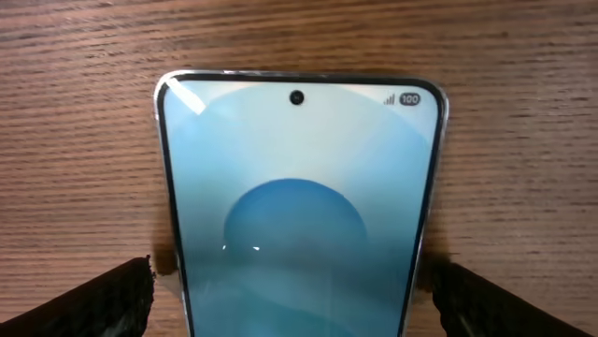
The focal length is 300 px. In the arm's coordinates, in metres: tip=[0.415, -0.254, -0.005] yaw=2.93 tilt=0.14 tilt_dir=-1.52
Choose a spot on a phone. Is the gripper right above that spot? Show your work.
Phone: at (299, 216)
Spot straight below the gripper: (296, 275)
Offset right in the image ≈ 0.001 m
Offset up in the image ≈ 0.021 m
Image right, in the arm's axes = (cos(yaw), sin(yaw)) = (cos(2.93), sin(2.93)) = (-0.978, 0.210)
Image up, in the arm's axes = (-sin(yaw), cos(yaw)) = (-0.210, -0.978)
Move = offset right · image right + offset up · image up = 0.001 · (-0.978, 0.210) + 0.021 · (-0.210, -0.978) = (-0.005, -0.020) m
New position = tip + move = (0.415, -0.254) + (-0.005, -0.020) = (0.410, -0.274) m
Length of the move = √((-0.005)² + (-0.020)²) = 0.021 m
Lined up (within 0.02 m)? 0.021 ≥ 0.02, so no
